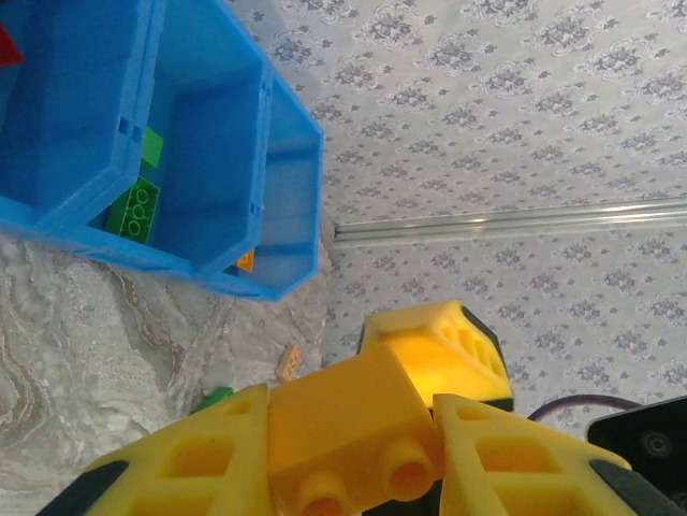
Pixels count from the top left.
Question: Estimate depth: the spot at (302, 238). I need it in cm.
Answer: 54.4 centimeters

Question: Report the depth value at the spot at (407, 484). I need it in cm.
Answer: 7.7 centimeters

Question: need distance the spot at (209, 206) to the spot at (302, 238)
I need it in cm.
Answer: 15.9 centimeters

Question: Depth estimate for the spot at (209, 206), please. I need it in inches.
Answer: 16.0 inches

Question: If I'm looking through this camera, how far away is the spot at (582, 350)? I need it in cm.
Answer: 74.1 centimeters

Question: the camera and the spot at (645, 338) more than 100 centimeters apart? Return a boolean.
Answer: False

